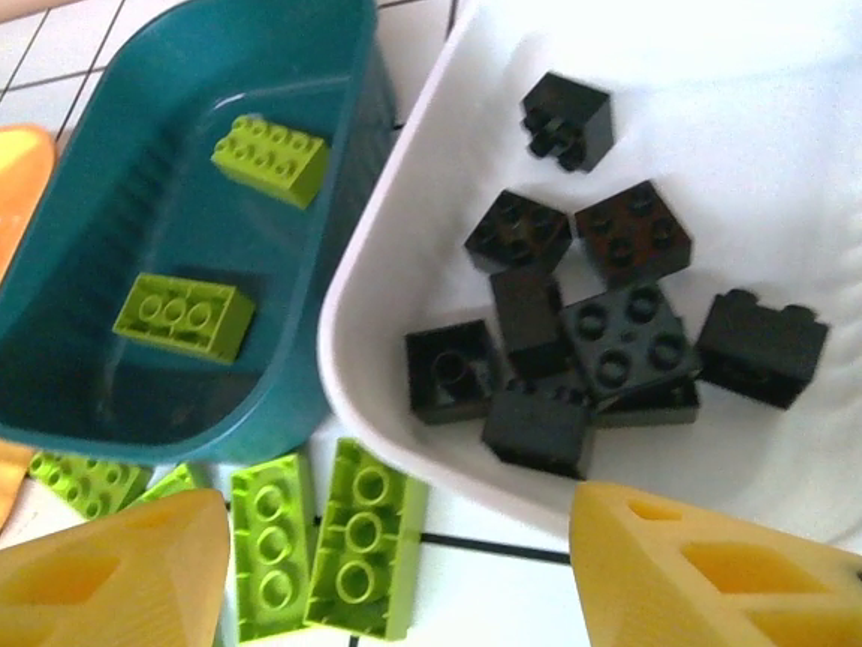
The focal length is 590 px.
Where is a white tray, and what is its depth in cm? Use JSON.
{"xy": [720, 39], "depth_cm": 25.9}
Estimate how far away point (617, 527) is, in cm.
7.5
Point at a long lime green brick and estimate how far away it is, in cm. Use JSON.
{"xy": [368, 544], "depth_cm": 20.7}
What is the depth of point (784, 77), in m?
0.243
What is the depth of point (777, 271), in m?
0.212
